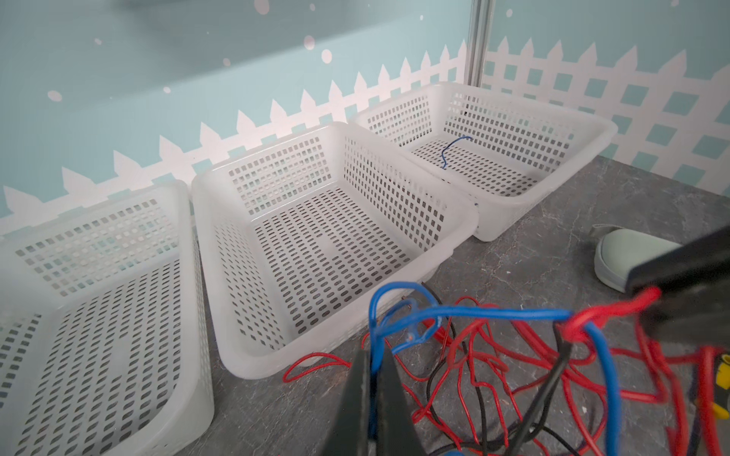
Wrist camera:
deeper object, pixel x=308, y=339 vs pixel x=652, y=325 - pixel x=308, y=339
pixel x=567, y=136 vs pixel x=223, y=433 farther - pixel x=567, y=136
pixel x=97, y=425 distance from lens - 25.6 cm
